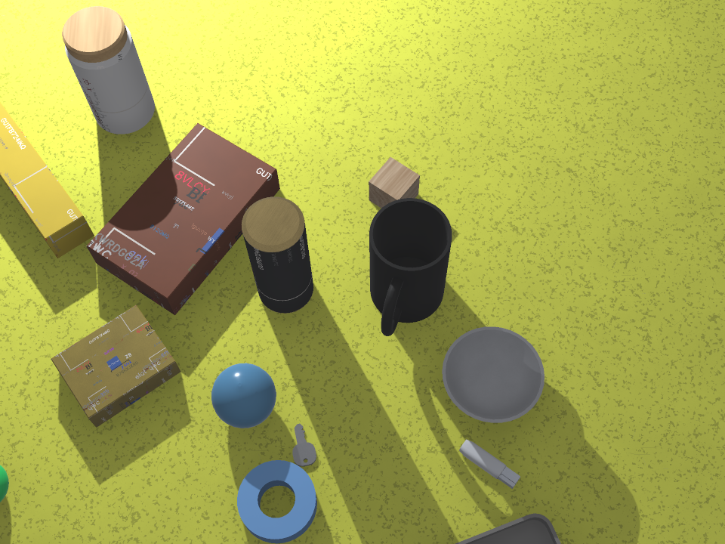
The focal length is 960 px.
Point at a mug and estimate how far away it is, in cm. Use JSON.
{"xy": [408, 245], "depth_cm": 90.8}
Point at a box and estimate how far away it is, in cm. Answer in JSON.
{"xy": [183, 217], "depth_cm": 91.2}
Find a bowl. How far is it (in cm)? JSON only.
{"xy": [493, 374], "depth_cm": 87.5}
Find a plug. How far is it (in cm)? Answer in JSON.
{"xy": [488, 463], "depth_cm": 83.0}
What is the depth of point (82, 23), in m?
0.898
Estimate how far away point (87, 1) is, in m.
1.082
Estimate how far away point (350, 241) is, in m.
0.942
